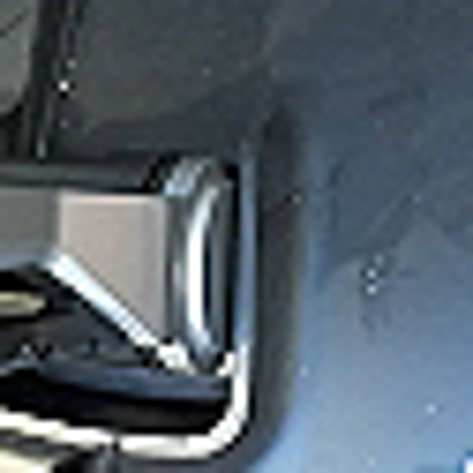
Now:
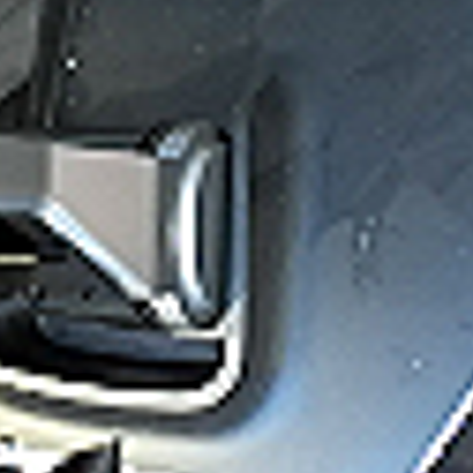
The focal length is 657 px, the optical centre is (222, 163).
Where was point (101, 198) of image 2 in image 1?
[108, 245]
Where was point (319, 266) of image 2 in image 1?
[326, 306]
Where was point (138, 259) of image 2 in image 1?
[146, 306]
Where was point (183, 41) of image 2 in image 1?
[184, 64]
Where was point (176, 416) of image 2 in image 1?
[180, 461]
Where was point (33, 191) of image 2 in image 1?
[41, 244]
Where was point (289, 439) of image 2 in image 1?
out of view
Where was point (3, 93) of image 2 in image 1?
out of view
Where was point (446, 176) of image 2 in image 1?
[460, 216]
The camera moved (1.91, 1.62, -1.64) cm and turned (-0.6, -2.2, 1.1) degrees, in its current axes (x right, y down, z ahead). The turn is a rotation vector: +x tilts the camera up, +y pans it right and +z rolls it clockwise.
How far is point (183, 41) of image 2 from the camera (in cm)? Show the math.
Same point in image 1: (184, 64)
Lens distortion: small
With the camera's turn undone = (184, 64) rotated by (0.6, 2.2, -1.1) degrees = (207, 58)
Disparity in x = 207 − 183 = 24 px
Pixels from centre = 207 − 222 = -15 px
Depth = (focal length × move right − pixels from centre × move ahead) / disparity = (657 × 1.91 − (-15) × (-1.64)) / 24 = (1254.87 − 24.6) / 24 = 1230.27 / 24 = 51.3 cm
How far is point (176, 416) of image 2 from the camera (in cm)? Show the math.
Same point in image 1: (180, 461)
Lens distortion: small
With the camera's turn undone = (180, 461) rotated by (0.6, 2.2, -1.1) degrees = (211, 453)
Disparity in y = 453 − 416 = 37 px
Pixels from centre = 453 − 163 = 290 px
Depth = (focal length × move down − pixels from centre × move ahead) / disparity = (657 × 1.62 − 290 × (-1.64)) / 37 = (1064.34 − (-475.6)) / 37 = 1539.94 / 37 = 41.6 cm
